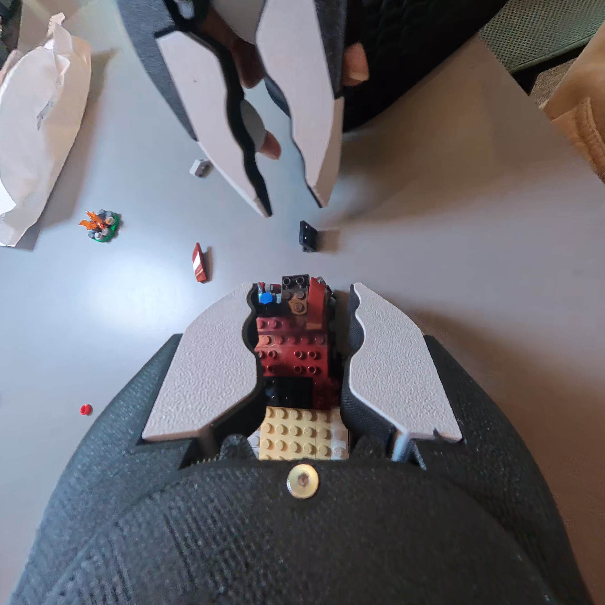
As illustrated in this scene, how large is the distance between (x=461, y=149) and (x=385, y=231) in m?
0.071

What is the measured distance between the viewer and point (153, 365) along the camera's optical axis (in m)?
0.079

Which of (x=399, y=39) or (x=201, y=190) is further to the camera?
(x=201, y=190)

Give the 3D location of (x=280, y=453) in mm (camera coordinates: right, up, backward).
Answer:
(-12, -81, -139)

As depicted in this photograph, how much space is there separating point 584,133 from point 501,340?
14.8cm

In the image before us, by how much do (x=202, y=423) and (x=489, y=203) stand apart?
0.188 metres

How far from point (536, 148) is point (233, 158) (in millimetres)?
179

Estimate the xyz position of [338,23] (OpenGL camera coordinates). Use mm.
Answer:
(14, 110, -103)

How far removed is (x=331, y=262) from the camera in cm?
17.9

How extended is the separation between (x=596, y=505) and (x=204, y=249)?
0.269 metres

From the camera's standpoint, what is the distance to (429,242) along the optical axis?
0.531ft

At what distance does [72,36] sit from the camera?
30.7cm

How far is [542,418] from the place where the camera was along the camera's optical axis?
0.415 ft

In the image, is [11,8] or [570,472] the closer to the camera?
[570,472]

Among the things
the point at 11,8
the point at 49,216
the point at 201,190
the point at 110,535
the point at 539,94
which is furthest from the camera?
the point at 11,8

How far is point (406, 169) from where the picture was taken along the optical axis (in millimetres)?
177

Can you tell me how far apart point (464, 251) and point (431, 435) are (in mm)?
129

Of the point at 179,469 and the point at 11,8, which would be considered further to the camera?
the point at 11,8

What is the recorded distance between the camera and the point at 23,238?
0.296 metres

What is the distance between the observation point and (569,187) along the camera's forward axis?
145 millimetres

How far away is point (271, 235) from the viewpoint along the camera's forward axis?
198 mm

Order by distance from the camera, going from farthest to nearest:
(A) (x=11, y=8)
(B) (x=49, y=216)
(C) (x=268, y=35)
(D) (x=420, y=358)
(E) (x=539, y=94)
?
(A) (x=11, y=8)
(B) (x=49, y=216)
(E) (x=539, y=94)
(C) (x=268, y=35)
(D) (x=420, y=358)

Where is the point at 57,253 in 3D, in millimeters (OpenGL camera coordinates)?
(-255, 51, -272)
